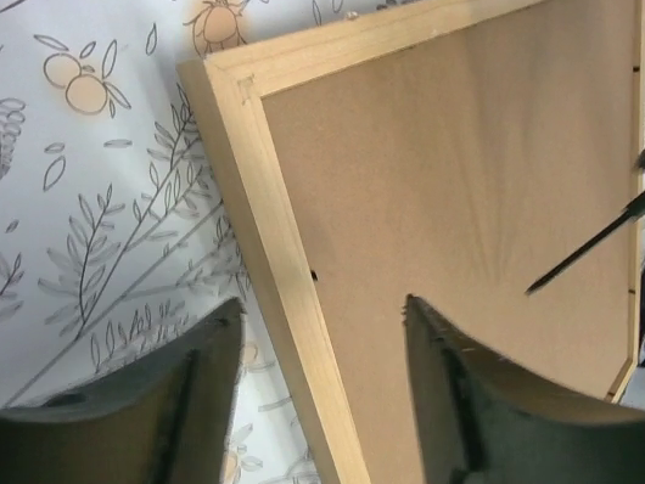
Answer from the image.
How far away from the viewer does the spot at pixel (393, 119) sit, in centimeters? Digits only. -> 19.8
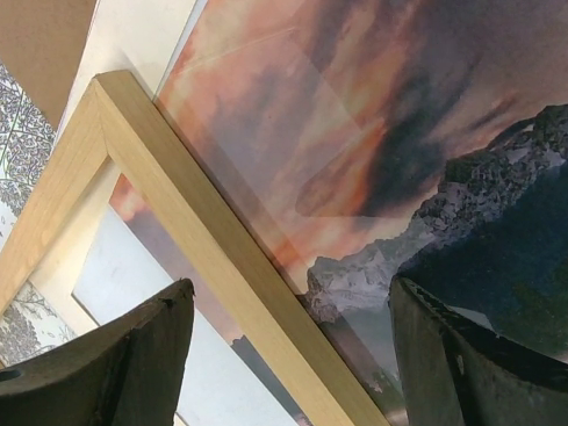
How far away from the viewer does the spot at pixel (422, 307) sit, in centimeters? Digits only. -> 11.3
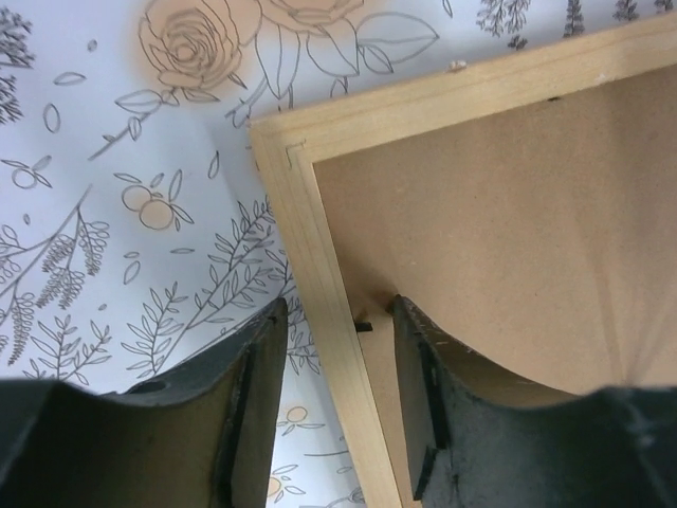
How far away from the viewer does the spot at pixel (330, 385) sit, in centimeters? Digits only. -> 15.2
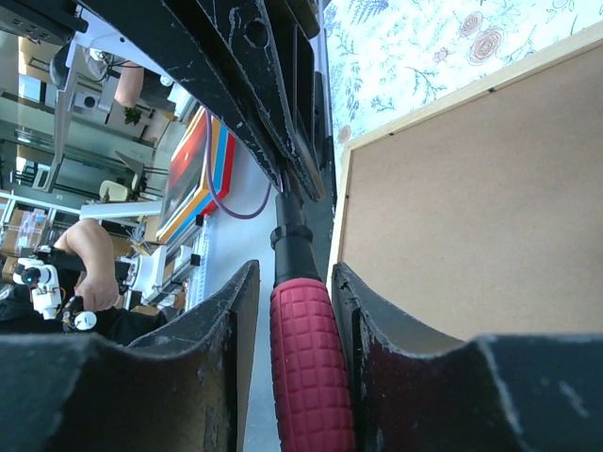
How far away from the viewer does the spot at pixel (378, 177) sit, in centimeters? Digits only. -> 43.2
